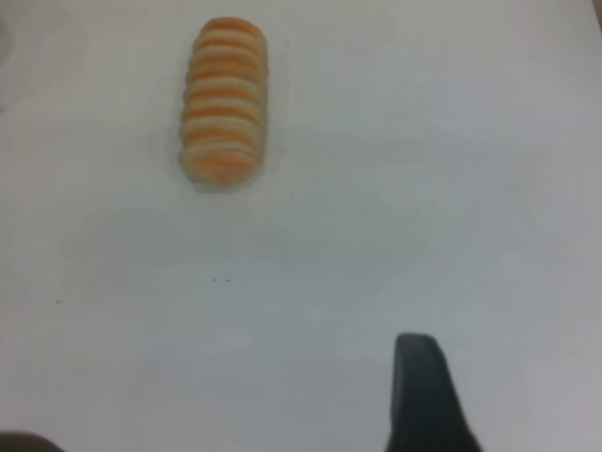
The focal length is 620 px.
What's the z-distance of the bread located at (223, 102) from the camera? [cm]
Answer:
45.8 centimeters
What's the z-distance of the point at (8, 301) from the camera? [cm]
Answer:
42.9 centimeters
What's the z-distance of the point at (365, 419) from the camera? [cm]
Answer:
40.9 centimeters
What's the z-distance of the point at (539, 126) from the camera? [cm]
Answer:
51.8 centimeters
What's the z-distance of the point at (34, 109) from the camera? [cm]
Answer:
49.8 centimeters
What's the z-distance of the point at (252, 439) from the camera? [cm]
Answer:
39.9 centimeters
